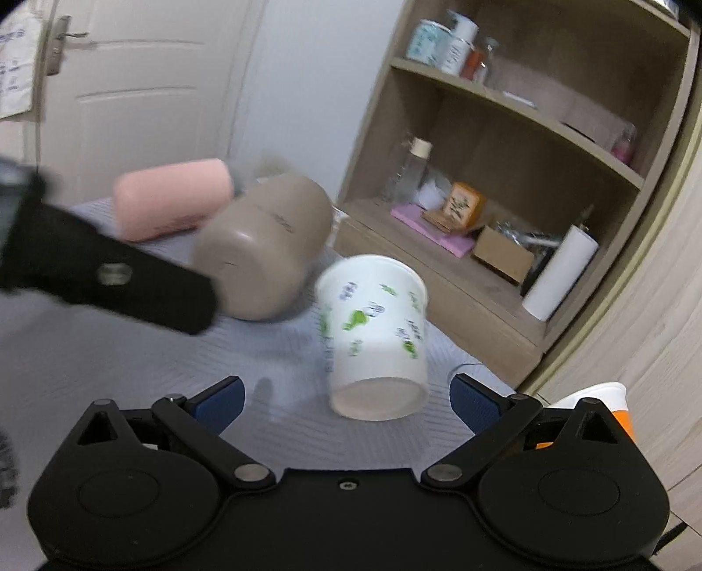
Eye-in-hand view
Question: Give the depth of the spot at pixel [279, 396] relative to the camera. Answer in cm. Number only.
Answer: 18.5

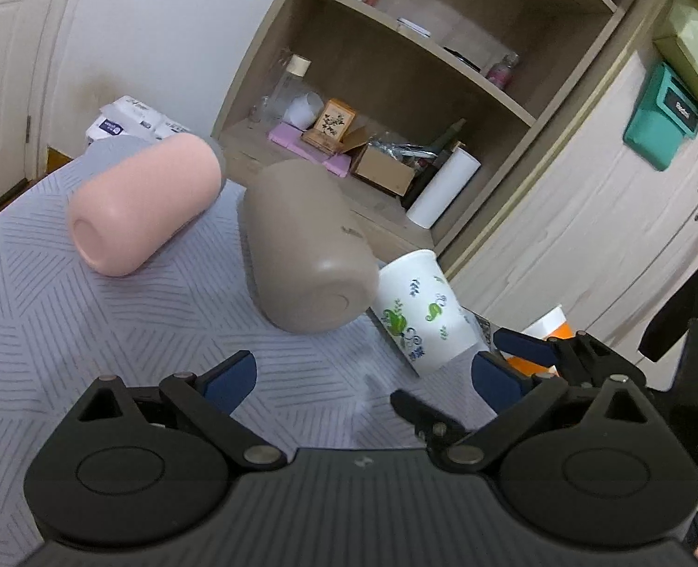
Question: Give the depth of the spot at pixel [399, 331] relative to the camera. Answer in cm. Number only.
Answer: 25.0

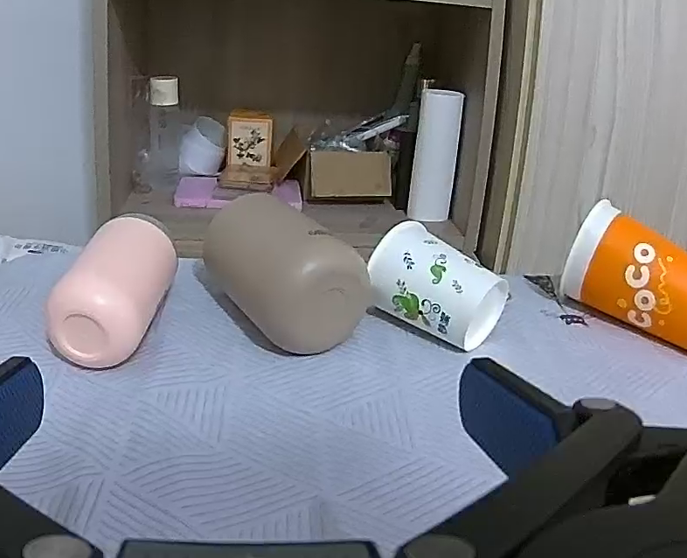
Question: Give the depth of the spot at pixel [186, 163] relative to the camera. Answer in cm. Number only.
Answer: 95.7

